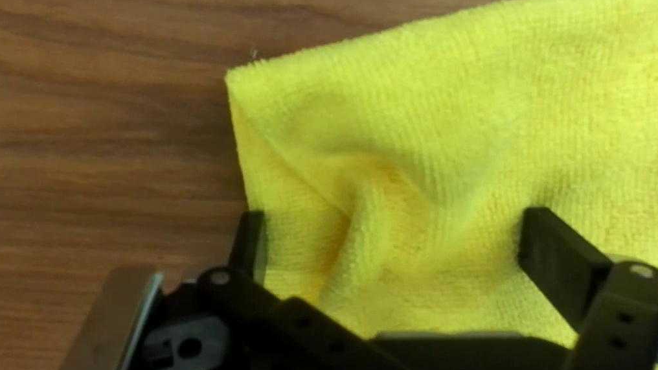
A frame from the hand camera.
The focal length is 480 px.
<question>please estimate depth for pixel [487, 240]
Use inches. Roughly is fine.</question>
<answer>6 in.</answer>
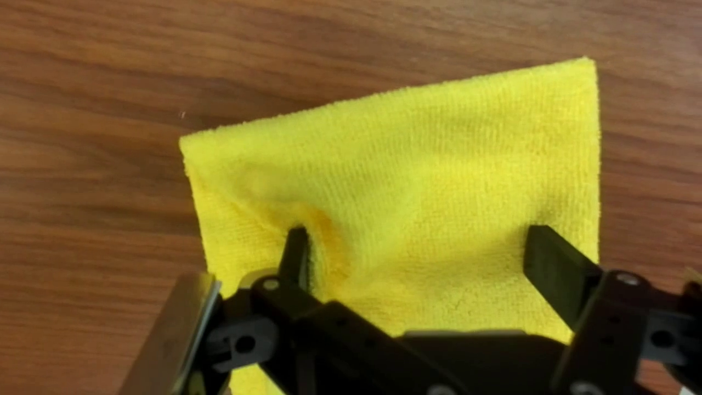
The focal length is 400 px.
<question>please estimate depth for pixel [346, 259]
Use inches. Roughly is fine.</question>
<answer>6 in.</answer>
